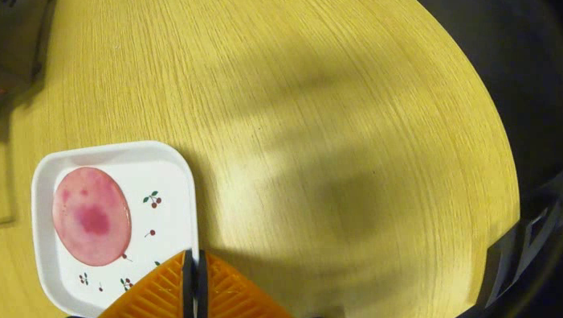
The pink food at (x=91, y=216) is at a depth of 13.8 cm.
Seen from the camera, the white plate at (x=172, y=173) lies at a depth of 15.0 cm.
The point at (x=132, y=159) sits 14.6 cm from the camera.
